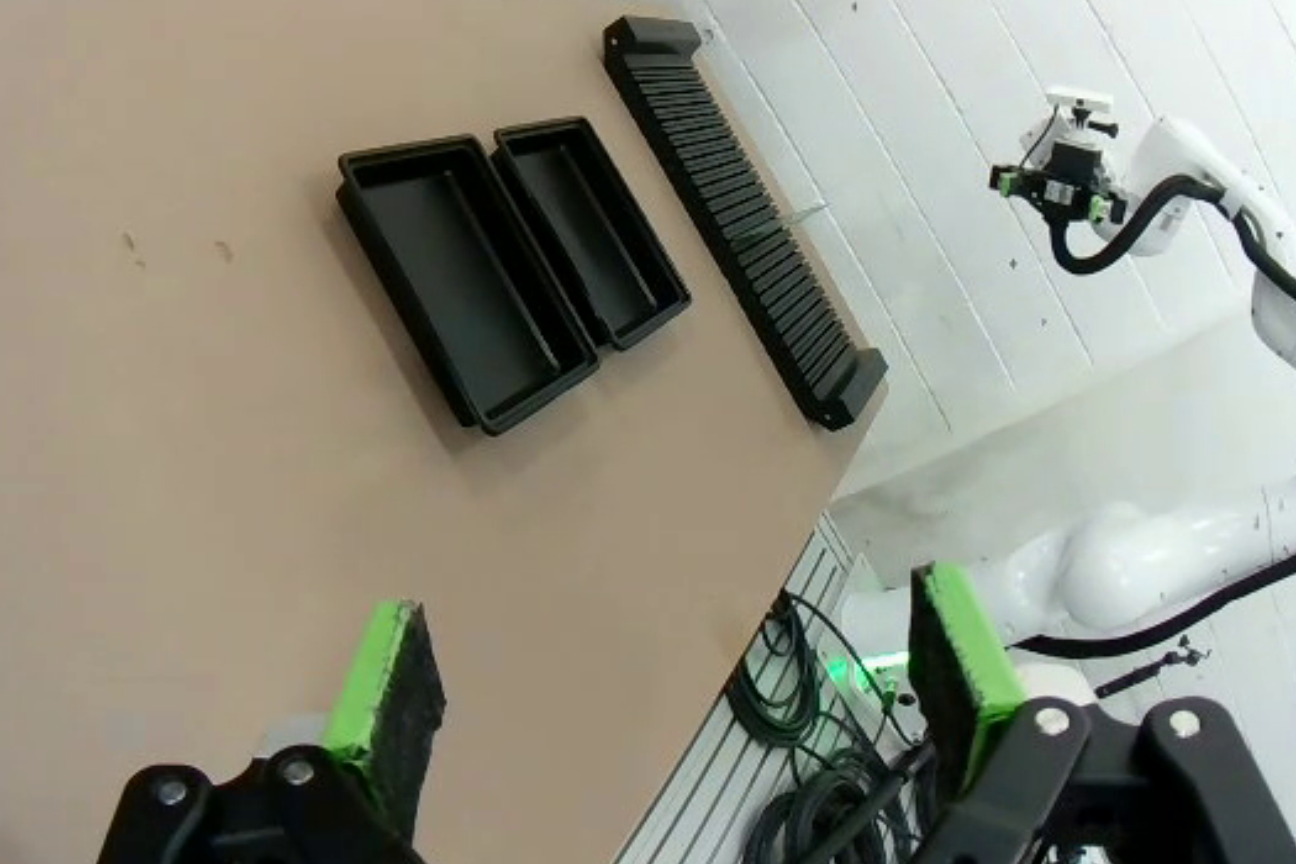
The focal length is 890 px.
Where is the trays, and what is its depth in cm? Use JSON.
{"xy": [465, 285], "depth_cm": 58.3}
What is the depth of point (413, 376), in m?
0.512
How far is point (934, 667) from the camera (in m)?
0.122
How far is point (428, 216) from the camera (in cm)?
58.0
